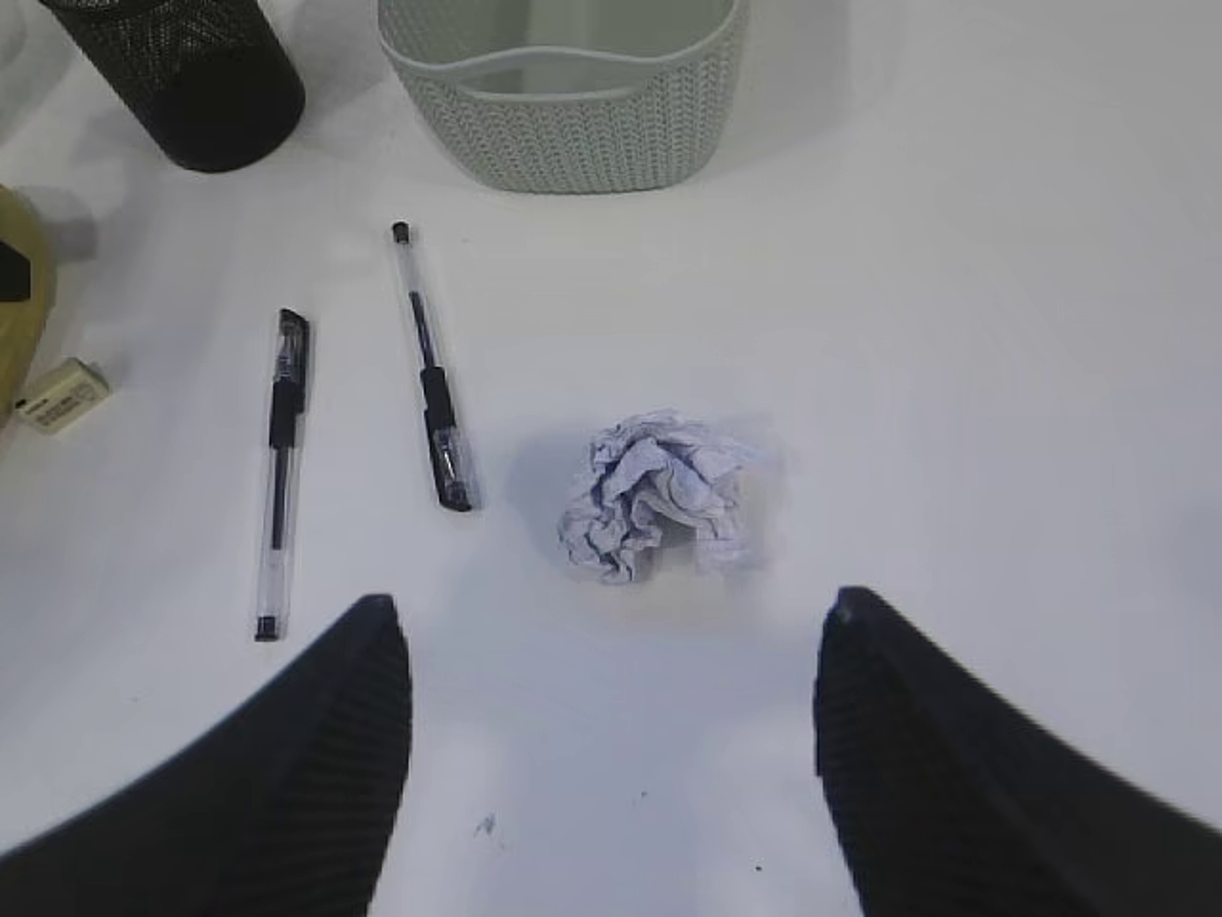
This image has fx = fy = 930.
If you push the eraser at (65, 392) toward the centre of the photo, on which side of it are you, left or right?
Left
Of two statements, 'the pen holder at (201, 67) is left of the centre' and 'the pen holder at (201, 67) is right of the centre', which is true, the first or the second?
The first
